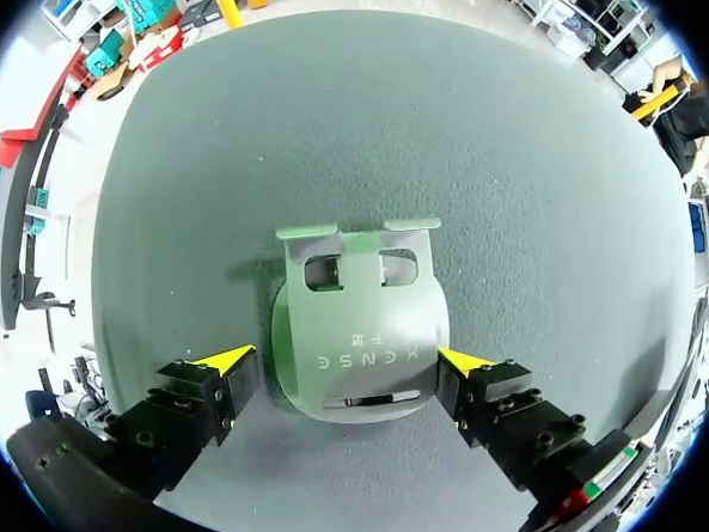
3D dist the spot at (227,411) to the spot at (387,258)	8.9cm
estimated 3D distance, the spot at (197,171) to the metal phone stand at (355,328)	11.9cm
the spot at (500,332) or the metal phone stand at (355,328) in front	the metal phone stand at (355,328)
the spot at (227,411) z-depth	7.2cm
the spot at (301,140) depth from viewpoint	11.9cm
